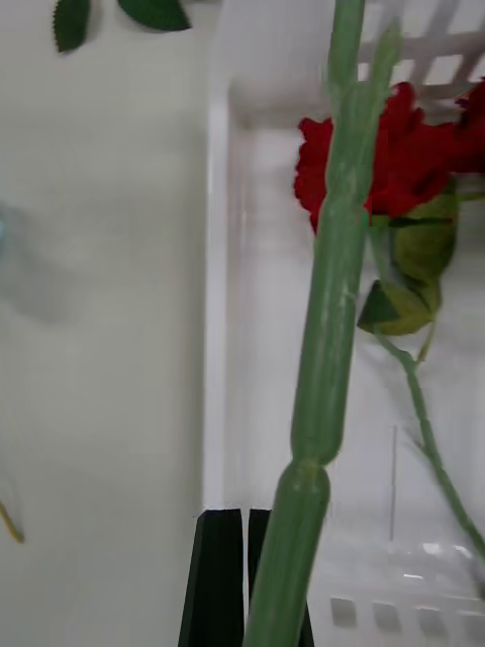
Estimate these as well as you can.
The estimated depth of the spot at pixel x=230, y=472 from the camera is 0.258 m.
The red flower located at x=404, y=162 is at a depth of 0.194 m.
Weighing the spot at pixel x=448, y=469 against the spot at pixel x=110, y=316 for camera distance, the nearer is the spot at pixel x=448, y=469.
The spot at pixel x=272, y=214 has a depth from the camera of 0.264 m.
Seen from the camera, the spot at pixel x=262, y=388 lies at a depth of 0.268 m.
